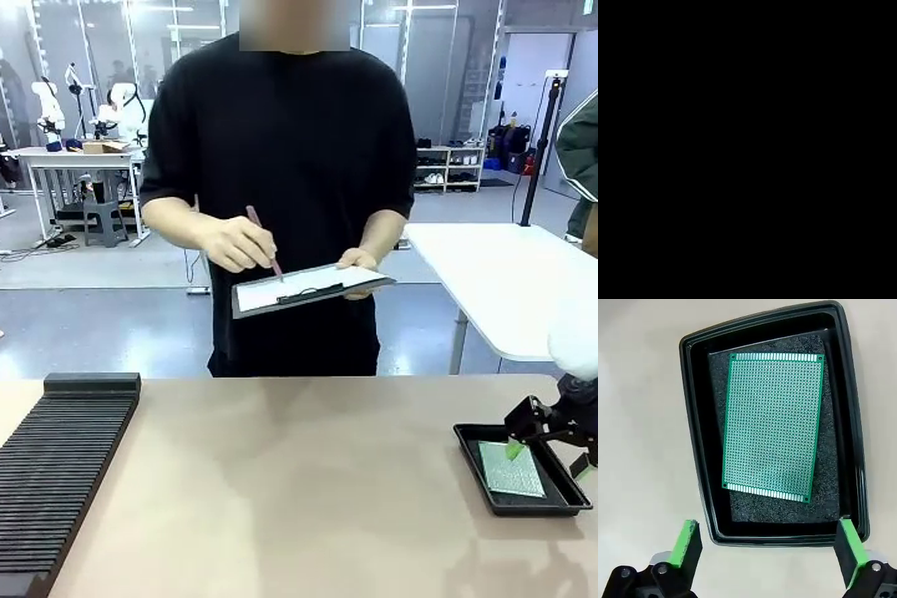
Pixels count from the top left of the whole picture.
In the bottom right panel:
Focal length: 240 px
Is the spot at pixel (671, 594) more in the foreground than the shallow black plastic tray located at (695, 449)? Reply YES or NO. YES
Along the viewing direction, how far away is the PCB located at (774, 427)? 7.7 inches
How far back from the lens is the spot at pixel (637, 422)? 10.1 inches
Can you tell how far the spot at pixel (884, 349) is from the camera? 6.4 inches
